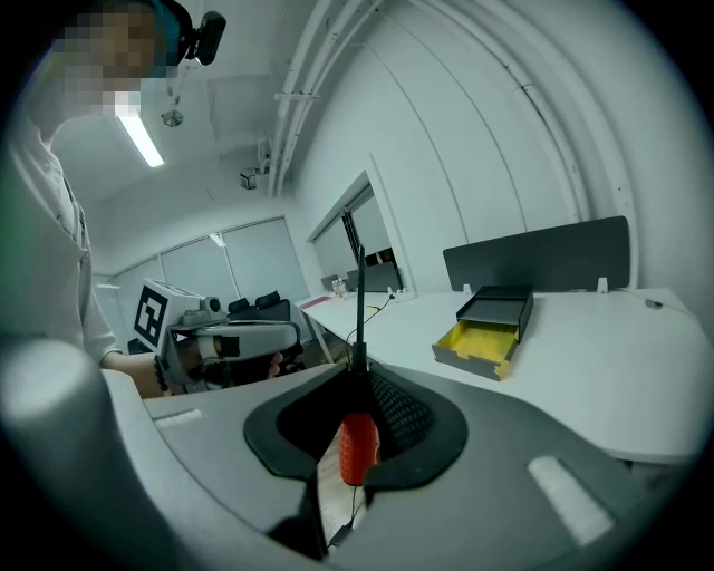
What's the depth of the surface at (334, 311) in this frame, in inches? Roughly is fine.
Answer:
54 inches
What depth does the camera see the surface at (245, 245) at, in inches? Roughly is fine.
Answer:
101 inches
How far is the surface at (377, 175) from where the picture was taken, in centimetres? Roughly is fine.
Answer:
113 centimetres
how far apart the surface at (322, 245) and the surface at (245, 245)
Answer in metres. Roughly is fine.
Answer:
1.35 metres
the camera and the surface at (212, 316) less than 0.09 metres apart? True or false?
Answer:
False
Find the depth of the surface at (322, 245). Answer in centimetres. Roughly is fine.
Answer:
278 centimetres
